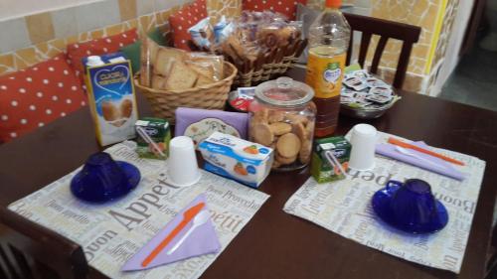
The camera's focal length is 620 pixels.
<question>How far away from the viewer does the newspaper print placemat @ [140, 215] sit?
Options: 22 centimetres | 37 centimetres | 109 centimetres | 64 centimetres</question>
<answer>109 centimetres</answer>
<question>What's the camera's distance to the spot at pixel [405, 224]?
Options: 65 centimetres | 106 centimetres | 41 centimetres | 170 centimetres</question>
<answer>106 centimetres</answer>
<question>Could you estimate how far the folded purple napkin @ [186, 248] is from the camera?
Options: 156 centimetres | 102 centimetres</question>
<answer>102 centimetres</answer>
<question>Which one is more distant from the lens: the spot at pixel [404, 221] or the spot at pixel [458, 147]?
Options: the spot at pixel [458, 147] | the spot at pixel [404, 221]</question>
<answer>the spot at pixel [458, 147]</answer>
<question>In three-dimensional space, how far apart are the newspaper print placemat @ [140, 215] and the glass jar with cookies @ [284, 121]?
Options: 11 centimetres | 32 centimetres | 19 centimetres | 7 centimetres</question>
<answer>32 centimetres</answer>
